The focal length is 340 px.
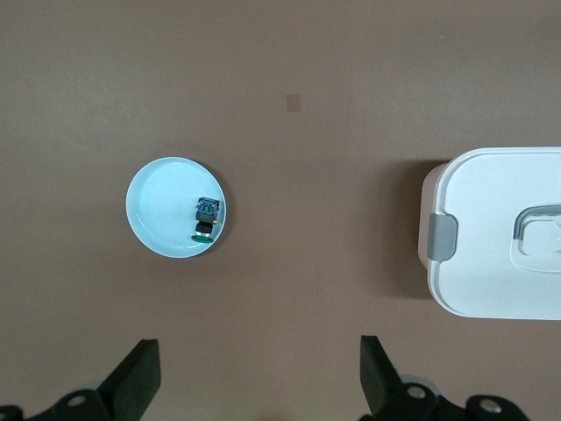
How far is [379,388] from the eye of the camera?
118mm

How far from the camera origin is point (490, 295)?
0.47 meters

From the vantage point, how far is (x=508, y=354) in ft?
2.11

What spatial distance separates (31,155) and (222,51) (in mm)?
402

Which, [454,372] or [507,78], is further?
[454,372]

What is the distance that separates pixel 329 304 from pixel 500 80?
1.606 feet

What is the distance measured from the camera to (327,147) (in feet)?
1.95

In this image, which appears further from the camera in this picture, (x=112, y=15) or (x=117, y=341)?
(x=117, y=341)

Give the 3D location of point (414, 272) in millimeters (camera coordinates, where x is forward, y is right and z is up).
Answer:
(626, 242, -107)

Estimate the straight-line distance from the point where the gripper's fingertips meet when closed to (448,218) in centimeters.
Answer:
37.7

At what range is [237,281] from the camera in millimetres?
646

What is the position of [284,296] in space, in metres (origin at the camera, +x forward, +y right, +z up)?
(0.647, 0.002, -0.157)

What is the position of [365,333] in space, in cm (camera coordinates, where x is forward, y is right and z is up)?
(65.2, 15.9, -22.9)

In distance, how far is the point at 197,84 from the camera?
58.7 cm

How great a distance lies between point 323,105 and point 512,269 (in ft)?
1.25

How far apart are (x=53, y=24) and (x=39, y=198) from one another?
12.17 inches

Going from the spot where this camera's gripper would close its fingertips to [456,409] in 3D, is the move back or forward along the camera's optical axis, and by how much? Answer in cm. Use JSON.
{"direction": "back", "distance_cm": 6.1}

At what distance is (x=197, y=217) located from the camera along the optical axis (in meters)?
0.60

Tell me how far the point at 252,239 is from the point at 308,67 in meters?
0.32

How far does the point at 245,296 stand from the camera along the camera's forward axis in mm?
651

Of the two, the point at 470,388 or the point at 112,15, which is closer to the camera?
the point at 112,15

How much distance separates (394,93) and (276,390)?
60.6 centimetres

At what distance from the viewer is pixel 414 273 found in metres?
0.63

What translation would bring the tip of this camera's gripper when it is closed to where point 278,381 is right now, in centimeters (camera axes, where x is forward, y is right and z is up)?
(51.5, 0.0, -27.4)

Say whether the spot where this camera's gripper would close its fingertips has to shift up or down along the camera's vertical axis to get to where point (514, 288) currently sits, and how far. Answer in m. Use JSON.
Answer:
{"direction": "down", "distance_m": 0.041}
